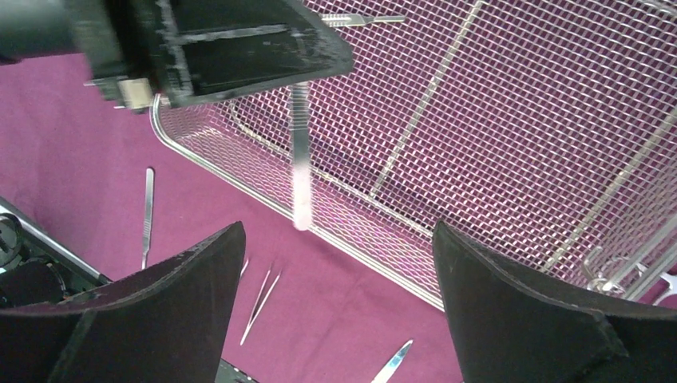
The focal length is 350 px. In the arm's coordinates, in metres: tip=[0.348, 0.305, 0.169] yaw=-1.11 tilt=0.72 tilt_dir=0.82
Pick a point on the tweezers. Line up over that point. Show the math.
Tweezers: at (259, 301)
Spot straight below the gripper: (391, 173)
Offset right in the picture ≈ -0.135 m
Offset up in the picture ≈ -0.146 m
Picture right, in the arm's axes = (cos(yaw), sin(yaw)) = (cos(-1.11), sin(-1.11)) = (0.445, -0.896)
Picture up, in the arm's axes = (-sin(yaw), cos(yaw)) = (0.896, 0.445)
Move = offset right * picture right + offset up * picture up = -0.135 * (0.445, -0.896) + (-0.146) * (0.896, 0.445) = (-0.191, 0.056) m
New position = tip + move = (0.348, 0.305) + (-0.191, 0.056) = (0.157, 0.361) m
Length of the move = sqrt((-0.191)^2 + 0.056^2) = 0.199 m
Lined up to begin with (within 0.02 m)? 0.199 >= 0.02, so no
